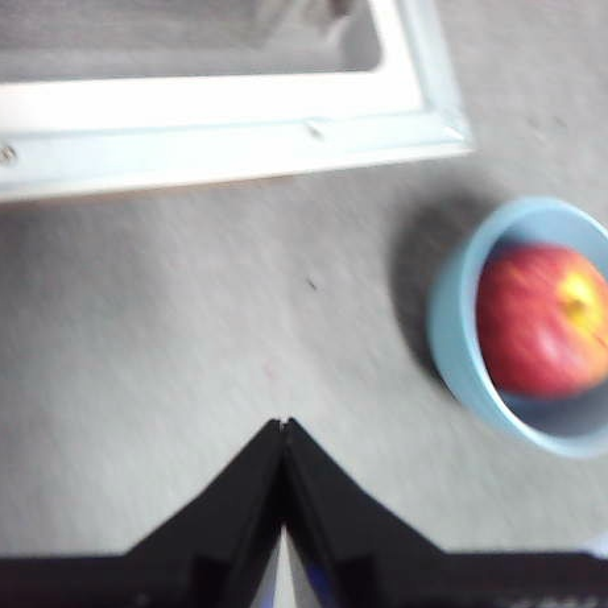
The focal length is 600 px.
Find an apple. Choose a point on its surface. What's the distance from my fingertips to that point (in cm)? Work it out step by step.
Where the fingertips would meet: pixel (286, 461), depth: about 12.3 cm
Apple: pixel (551, 319), depth: about 27.3 cm
Ahead = object depth - fingertip depth = 27.3 - 12.3 = 15.0 cm
Right of the fingertips: about 12.2 cm
Down from the fingertips: about -2.9 cm
Distance = sqrt(ahead^2 + right^2 + down^2) = sqrt(15.0^2 + 12.2^2 + (-2.9)^2) = 19.6 cm
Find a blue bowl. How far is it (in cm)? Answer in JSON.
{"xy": [583, 425], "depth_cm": 28.4}
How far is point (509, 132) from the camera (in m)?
0.37
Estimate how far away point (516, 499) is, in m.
0.32
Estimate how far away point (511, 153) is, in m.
0.37
